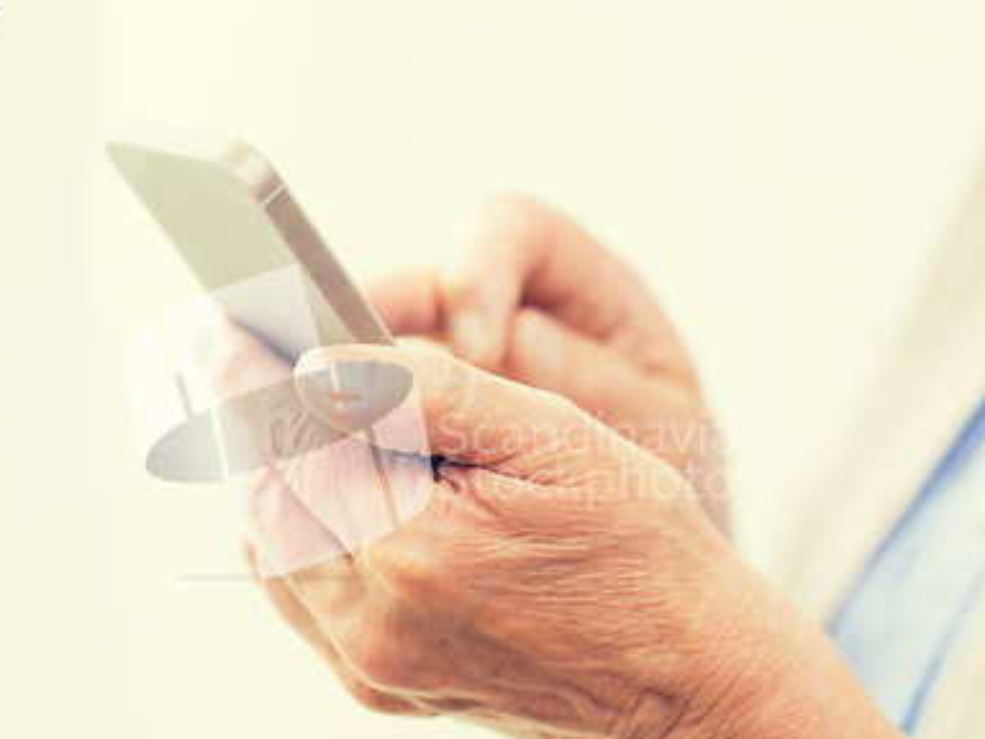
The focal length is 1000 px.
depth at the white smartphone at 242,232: 221 mm
